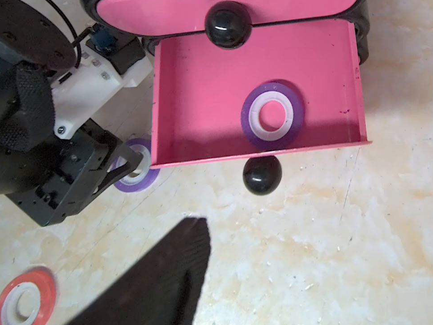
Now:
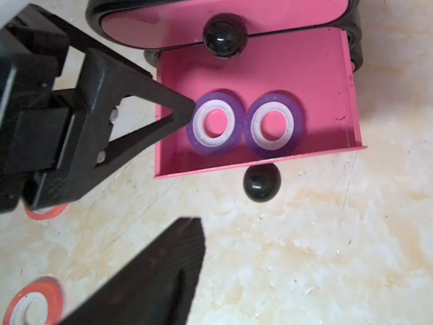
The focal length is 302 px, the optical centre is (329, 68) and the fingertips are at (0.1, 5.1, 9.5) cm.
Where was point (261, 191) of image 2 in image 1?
[261, 184]
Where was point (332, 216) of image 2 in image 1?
[333, 212]
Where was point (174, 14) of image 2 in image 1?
[175, 0]
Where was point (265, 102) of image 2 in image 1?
[264, 91]
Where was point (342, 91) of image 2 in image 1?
[347, 84]
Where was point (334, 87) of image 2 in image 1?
[339, 80]
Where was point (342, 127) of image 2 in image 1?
[346, 121]
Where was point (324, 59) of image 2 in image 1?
[329, 50]
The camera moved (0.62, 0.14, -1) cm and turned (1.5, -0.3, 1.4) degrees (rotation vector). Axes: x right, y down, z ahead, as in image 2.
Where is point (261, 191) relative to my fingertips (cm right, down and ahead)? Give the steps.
Match in image 1: (261, 184)
Lens distortion: small
With the camera's turn undone = (261, 184) rotated by (-1.5, 0.3, -1.4) degrees = (265, 195)
Shift in x = 265 - 261 = 4 px, too small to triangulate
Depth by eye ~ 23.8 cm
Right of the camera ~ -5.4 cm
Down from the camera ~ 9.1 cm
From the fingertips = (right, down, depth) - fingertips = (-5.4, 9.1, 23.8) - (0.1, 5.1, 9.5) = (-5.5, 4.0, 14.3) cm
Between the fingers? no
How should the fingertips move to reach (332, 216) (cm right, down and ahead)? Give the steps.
Match in image 1: (333, 212)
Lens distortion: small
With the camera's turn undone = (333, 212) rotated by (-1.5, 0.3, -1.4) degrees = (338, 222)
Shift in x = 338 - 332 = 6 px, too small to triangulate
Depth by eye ~ 31.4 cm
Right of the camera ~ 0.4 cm
Down from the camera ~ 14.4 cm
From the fingertips = (right, down, depth) - fingertips = (0.4, 14.4, 31.4) - (0.1, 5.1, 9.5) = (0.3, 9.3, 21.9) cm
Between the fingers? no
